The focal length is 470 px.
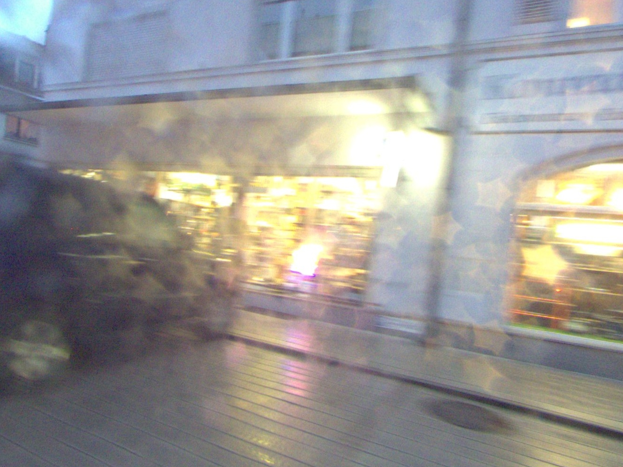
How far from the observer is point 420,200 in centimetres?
773

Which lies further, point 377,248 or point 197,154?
point 197,154

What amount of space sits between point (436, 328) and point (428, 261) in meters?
1.02

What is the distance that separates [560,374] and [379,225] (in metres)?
3.26

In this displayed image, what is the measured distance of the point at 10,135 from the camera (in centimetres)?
2120

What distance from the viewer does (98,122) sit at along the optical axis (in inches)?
417

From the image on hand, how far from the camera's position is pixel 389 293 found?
786cm

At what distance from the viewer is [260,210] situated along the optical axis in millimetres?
9508

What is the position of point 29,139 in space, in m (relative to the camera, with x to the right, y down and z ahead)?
(-14.11, -4.56, 22.13)

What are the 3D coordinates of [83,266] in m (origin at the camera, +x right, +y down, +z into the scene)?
(-1.99, 0.27, 3.88)

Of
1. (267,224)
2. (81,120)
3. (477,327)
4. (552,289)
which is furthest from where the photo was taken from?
(81,120)

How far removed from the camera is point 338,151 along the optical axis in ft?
27.4

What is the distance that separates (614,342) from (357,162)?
4.49 m

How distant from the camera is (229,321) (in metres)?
6.30

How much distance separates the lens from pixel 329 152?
8412 mm

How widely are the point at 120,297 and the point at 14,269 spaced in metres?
1.24

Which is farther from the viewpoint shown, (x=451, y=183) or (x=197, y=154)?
(x=197, y=154)

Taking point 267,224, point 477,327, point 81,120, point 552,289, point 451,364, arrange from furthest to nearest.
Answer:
1. point 81,120
2. point 267,224
3. point 552,289
4. point 477,327
5. point 451,364

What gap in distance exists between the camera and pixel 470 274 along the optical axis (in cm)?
738

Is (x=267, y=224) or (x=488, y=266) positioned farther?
(x=267, y=224)

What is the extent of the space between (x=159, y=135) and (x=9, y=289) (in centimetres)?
735

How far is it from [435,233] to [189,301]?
4.15 metres

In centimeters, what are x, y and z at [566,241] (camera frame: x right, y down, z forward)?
(393, 14, 768)
